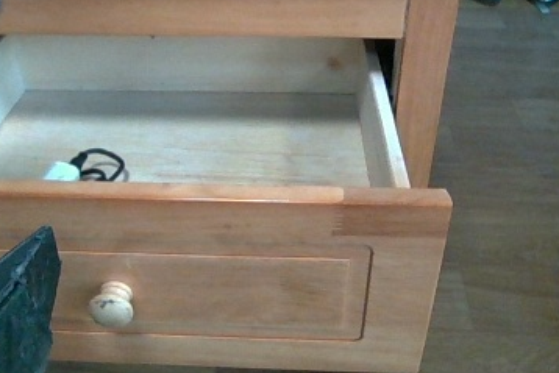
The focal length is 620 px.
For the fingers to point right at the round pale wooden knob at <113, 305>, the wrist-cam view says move down.
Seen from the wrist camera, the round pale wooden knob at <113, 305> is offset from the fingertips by 8.6 cm to the left.
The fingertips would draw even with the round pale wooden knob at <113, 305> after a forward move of 16.5 cm.
